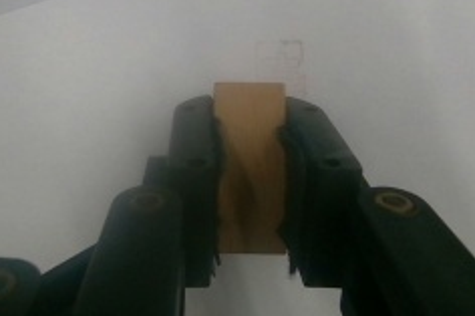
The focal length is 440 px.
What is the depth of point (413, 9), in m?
0.121
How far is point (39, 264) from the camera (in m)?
0.106
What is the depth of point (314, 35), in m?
0.118
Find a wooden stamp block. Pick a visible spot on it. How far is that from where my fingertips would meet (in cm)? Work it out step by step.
Where the fingertips would meet: at (243, 148), depth ≈ 11.2 cm
Wooden stamp block: at (250, 168), depth ≈ 9.0 cm
Ahead = object depth - fingertip depth = 9.0 - 11.2 = -2.2 cm
Right of the fingertips ≈ 0.0 cm
Down from the fingertips ≈ 0.3 cm
Straight-line distance = √(ahead² + right² + down²) = √((-2.2)² + 0.0² + 0.3²) = 2.2 cm
